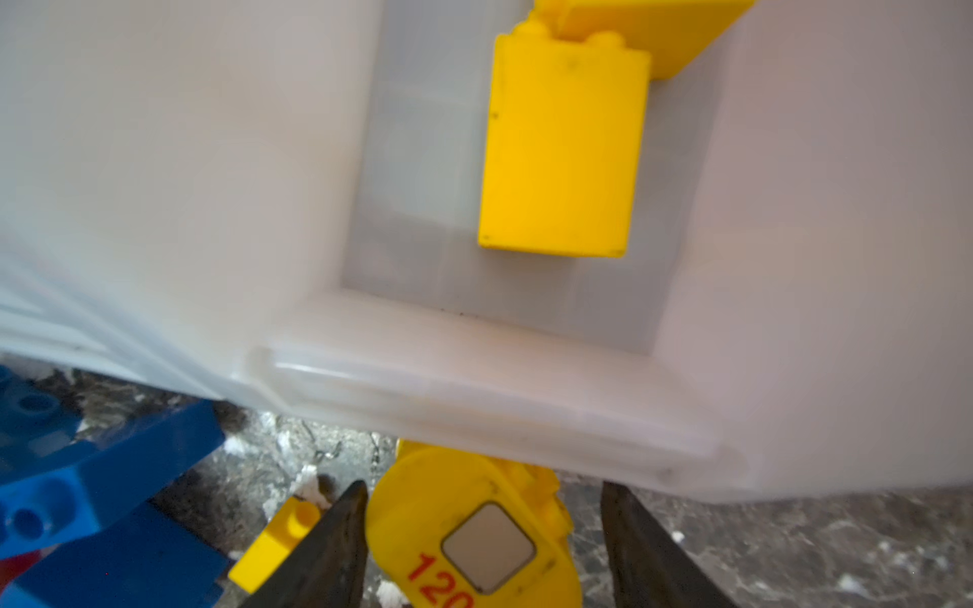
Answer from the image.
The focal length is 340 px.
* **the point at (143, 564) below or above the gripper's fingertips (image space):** below
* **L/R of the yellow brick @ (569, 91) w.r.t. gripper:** right
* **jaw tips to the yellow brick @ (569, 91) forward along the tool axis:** 0.02 m
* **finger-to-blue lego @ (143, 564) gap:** 0.11 m
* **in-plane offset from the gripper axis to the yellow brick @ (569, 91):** 0.02 m to the right, 0.09 m up
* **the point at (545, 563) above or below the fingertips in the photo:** below
